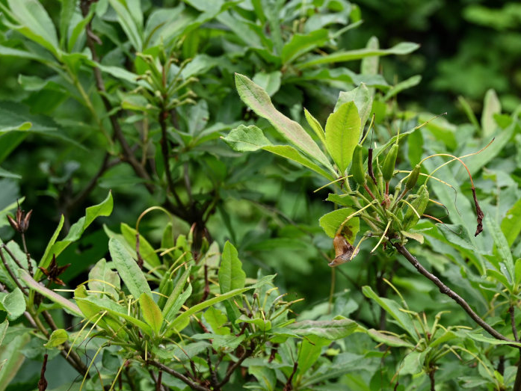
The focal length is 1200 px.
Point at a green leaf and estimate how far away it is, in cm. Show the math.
Pixel: (359, 54)
Endpoints: (296, 65), (418, 45)
Span in pixels = √((418 − 296)² + (65 − 45)²) = 124 px
True span ≈ 9.0 cm
Distance = focal length × true span ÷ span in pixels = 1200 × 9.0 ÷ 124 = 87.1 cm
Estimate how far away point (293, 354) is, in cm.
75.3
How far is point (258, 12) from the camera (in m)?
0.878
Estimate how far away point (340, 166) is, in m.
0.615
